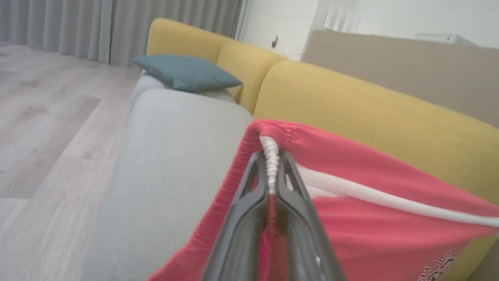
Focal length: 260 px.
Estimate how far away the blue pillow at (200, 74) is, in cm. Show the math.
True size ≈ 51.3 cm
Edge pixels: (145, 70), (235, 78)
Apparent size = sqrt((235 - 145)^2 + (78 - 70)^2) = 90 px
Distance from the camera = focal length * true size / apparent size = 260 * 51.3 / 90 = 148.2 cm
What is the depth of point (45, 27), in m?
2.590
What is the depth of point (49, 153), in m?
1.085
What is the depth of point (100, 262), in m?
0.382
